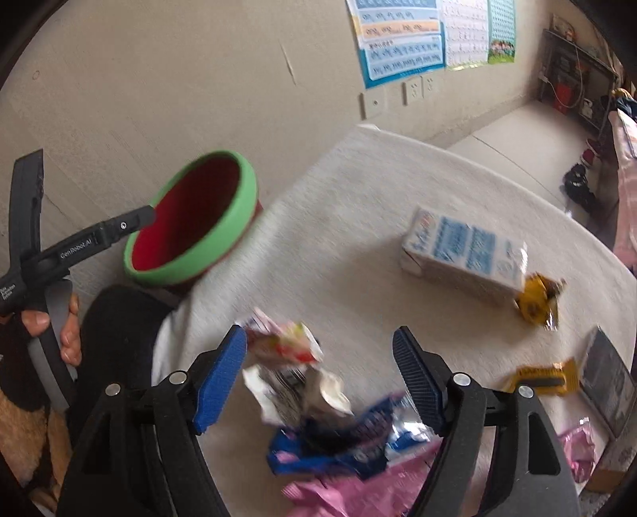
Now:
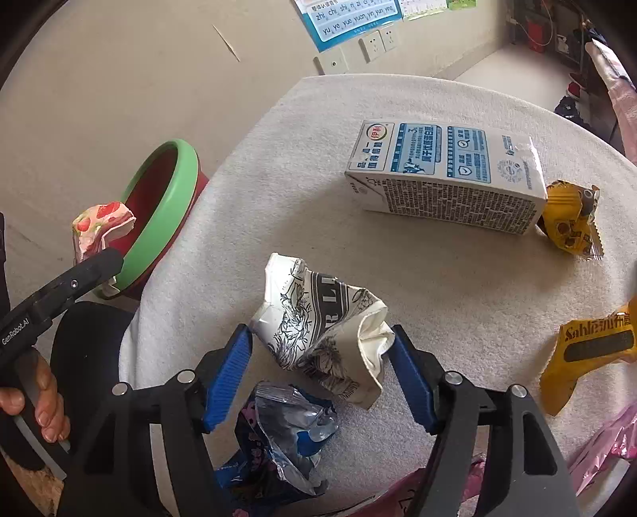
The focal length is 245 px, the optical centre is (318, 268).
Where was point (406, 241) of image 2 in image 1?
[428, 299]
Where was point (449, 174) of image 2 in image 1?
[466, 266]
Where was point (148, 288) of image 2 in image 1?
[203, 291]
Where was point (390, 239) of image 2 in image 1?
[418, 295]
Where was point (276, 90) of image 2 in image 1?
[321, 118]
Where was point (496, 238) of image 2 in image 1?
[485, 305]
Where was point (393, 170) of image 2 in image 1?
[433, 255]
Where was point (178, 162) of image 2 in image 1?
[241, 180]
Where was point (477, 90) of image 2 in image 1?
[500, 180]
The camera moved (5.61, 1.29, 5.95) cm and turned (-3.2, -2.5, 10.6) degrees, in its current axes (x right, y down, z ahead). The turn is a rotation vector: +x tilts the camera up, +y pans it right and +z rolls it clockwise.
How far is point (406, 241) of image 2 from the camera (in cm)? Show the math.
Match in image 1: (428, 299)
Lens distortion: too large to triangulate
Depth by eye: about 13.8 cm
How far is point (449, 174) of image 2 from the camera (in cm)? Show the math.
Match in image 1: (466, 266)
Lens distortion: too large to triangulate
Depth by eye: about 10.0 cm
